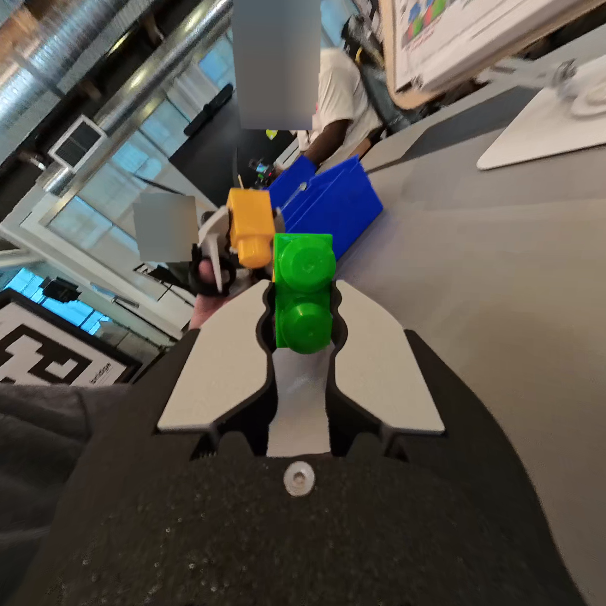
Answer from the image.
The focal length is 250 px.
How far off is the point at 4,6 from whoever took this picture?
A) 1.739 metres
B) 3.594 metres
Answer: A) 1.739 metres
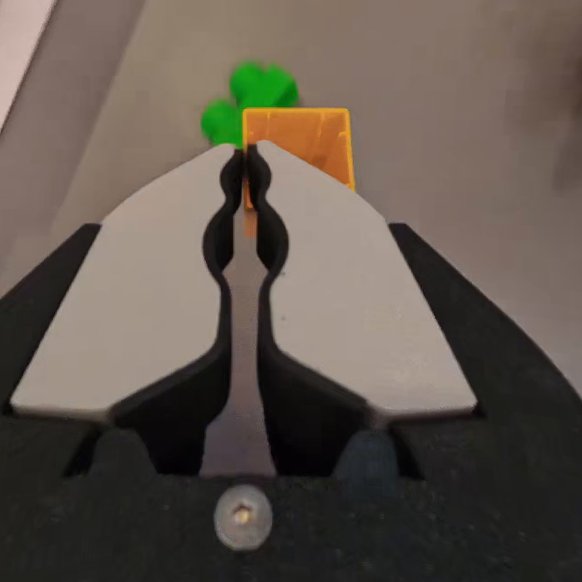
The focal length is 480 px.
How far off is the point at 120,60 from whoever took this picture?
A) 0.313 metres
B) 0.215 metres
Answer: A) 0.313 metres
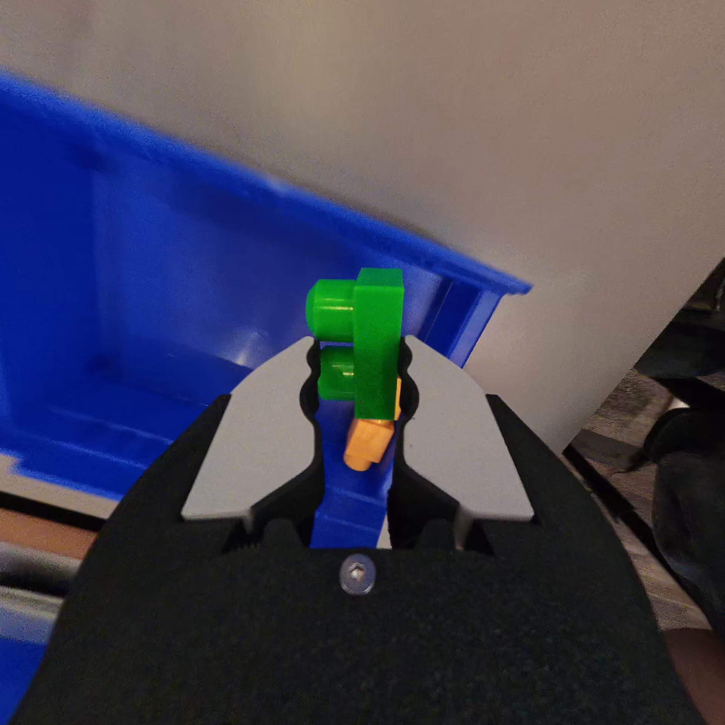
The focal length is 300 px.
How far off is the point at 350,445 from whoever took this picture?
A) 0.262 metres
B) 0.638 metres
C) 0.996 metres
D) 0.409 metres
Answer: A) 0.262 metres
